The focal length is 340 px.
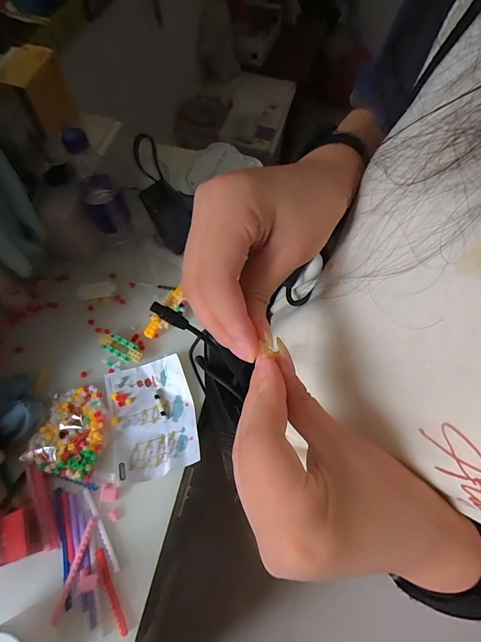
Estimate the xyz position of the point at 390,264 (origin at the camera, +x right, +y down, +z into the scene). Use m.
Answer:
(0.080, -0.030, 0.180)

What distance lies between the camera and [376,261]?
0.625ft

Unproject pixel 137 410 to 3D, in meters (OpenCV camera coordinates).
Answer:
(-0.155, 0.135, 0.514)

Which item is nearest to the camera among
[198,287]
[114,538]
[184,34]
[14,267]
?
[198,287]

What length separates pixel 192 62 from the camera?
122.6cm

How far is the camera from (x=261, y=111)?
1.318 m

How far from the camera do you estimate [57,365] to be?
1.764ft

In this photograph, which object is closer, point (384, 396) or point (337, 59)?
point (384, 396)

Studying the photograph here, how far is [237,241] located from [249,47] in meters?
1.661

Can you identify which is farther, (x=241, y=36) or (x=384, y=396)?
(x=241, y=36)

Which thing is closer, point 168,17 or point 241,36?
point 168,17

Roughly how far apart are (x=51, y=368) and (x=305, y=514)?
20.34 inches

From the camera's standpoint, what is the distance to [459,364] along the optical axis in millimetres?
145

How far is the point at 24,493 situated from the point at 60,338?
22.8cm

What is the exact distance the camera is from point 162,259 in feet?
2.028

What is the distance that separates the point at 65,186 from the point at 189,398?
0.369m

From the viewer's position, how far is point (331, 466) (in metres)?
0.148

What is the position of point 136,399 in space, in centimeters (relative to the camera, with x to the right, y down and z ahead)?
(-15.9, 12.0, 52.0)

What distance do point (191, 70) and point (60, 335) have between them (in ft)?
3.792

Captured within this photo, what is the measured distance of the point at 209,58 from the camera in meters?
1.311

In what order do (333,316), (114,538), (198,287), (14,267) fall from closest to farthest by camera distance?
(198,287), (333,316), (114,538), (14,267)

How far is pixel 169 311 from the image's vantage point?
276 mm

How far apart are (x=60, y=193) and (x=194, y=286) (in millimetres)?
452
